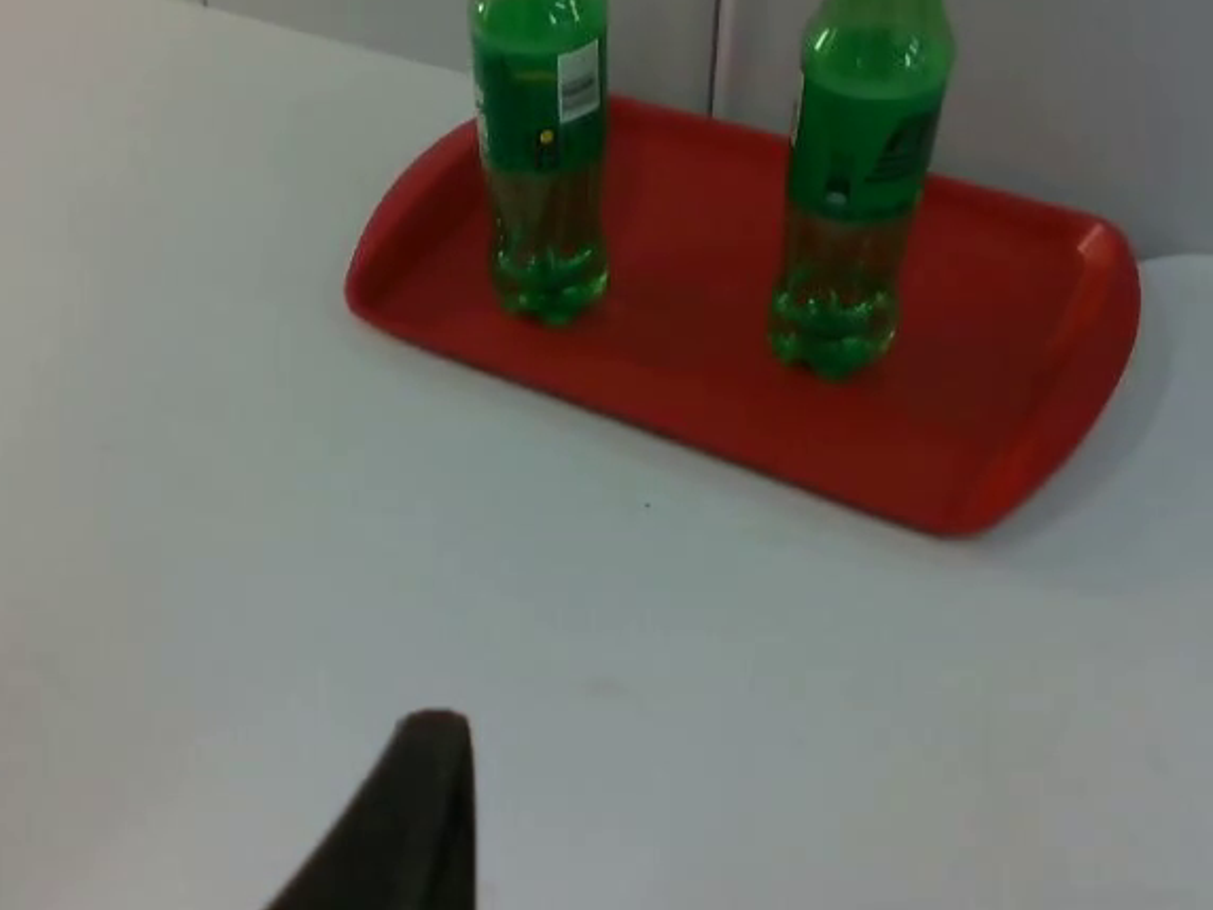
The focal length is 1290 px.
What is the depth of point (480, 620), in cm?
53.7
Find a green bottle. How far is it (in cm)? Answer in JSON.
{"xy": [881, 39], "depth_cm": 51.1}
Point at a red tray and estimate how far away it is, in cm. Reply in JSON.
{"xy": [1004, 368], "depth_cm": 63.2}
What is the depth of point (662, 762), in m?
0.486
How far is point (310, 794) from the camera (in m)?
0.482
